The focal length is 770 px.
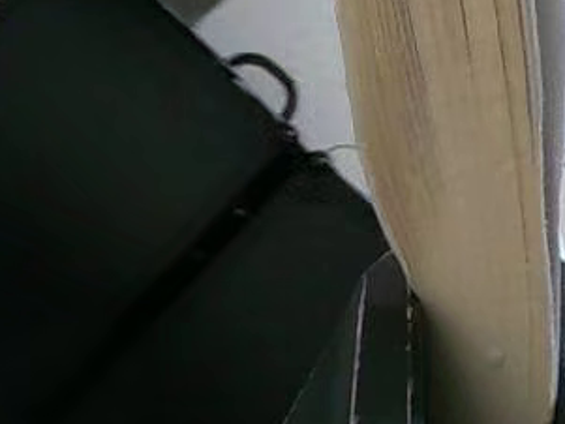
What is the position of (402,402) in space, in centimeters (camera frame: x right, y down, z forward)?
(1.1, 1.8, 7.1)

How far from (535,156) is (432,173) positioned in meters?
0.012

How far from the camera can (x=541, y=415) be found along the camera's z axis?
0.242ft

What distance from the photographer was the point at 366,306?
0.268 ft

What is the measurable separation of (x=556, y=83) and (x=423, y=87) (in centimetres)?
1.3

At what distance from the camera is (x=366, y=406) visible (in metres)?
0.071

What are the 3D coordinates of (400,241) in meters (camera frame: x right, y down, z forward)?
(0.013, 0.003, 0.082)

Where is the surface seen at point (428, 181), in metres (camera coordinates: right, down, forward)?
(0.015, -0.003, 0.076)

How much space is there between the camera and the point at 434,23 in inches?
2.74

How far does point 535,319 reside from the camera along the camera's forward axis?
0.232ft

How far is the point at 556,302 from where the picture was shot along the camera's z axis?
0.236 ft

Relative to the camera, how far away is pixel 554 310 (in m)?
0.071

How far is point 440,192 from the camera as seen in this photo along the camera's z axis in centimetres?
7.5

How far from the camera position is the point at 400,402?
0.232ft
